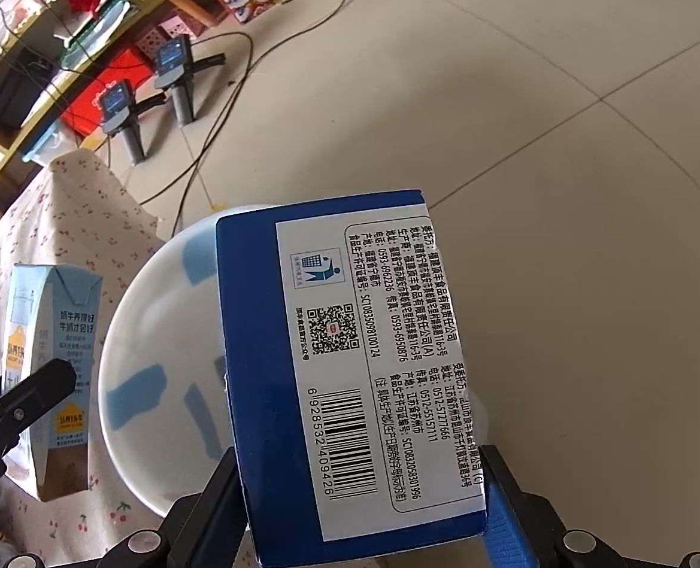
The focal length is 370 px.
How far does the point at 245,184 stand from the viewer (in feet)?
2.328

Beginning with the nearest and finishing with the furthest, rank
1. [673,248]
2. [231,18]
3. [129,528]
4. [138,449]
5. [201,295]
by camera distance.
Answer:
[129,528], [138,449], [201,295], [673,248], [231,18]

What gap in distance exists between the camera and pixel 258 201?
68.1 centimetres

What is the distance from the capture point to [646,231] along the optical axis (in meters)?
0.451

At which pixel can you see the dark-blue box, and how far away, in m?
(345, 364), 0.101 m

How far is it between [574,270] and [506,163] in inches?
7.09

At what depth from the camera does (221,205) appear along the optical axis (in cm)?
71.1

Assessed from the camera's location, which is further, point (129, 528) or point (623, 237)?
point (623, 237)

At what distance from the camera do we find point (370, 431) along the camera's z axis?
0.096 metres

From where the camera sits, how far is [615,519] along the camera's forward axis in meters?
0.341

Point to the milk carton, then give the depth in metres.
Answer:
(73,328), 0.184 metres

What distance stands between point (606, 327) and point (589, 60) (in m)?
0.474

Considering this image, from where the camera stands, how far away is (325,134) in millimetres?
687

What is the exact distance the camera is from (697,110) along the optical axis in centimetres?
48.4

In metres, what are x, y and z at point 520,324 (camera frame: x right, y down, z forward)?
(0.194, 0.043, 0.464)

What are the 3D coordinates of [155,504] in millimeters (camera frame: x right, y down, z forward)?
(-108, 117, 196)

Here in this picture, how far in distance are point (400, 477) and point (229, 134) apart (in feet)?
2.653

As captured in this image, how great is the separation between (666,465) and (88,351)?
52.9cm

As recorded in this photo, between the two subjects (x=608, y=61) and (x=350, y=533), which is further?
(x=608, y=61)
